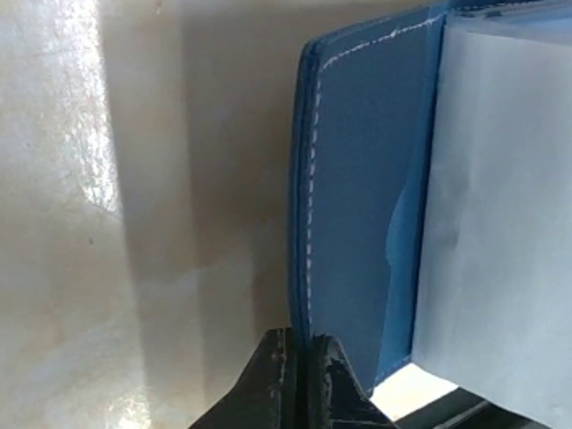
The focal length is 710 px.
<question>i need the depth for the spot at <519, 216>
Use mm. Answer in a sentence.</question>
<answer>The camera sees the spot at <519, 216> at a depth of 166 millimeters.</answer>
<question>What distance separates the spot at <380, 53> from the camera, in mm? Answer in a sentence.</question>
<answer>The distance between the lens and the spot at <380, 53> is 152 millimeters.</answer>
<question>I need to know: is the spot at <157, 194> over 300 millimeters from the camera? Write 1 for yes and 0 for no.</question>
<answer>0</answer>
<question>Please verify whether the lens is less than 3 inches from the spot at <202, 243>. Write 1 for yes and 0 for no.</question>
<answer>0</answer>
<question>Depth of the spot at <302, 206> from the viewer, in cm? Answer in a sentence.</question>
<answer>From the viewpoint of this photo, the spot at <302, 206> is 14.4 centimeters away.</answer>
